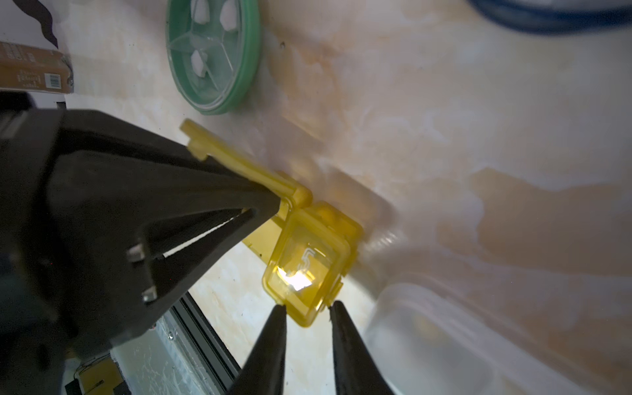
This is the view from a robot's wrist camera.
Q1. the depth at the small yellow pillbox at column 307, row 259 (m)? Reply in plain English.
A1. Relative to the camera, the small yellow pillbox at column 307, row 259 sits at a depth of 0.10 m.

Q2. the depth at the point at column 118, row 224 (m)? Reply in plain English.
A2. Relative to the camera, the point at column 118, row 224 sits at a depth of 0.06 m.

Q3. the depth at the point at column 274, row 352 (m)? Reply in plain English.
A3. Relative to the camera, the point at column 274, row 352 sits at a depth of 0.07 m.

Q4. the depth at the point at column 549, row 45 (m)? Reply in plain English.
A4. Relative to the camera, the point at column 549, row 45 sits at a depth of 0.06 m.

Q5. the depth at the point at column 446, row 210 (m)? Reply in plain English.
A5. Relative to the camera, the point at column 446, row 210 sits at a depth of 0.08 m.

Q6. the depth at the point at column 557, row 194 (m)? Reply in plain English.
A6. Relative to the camera, the point at column 557, row 194 sits at a depth of 0.07 m.

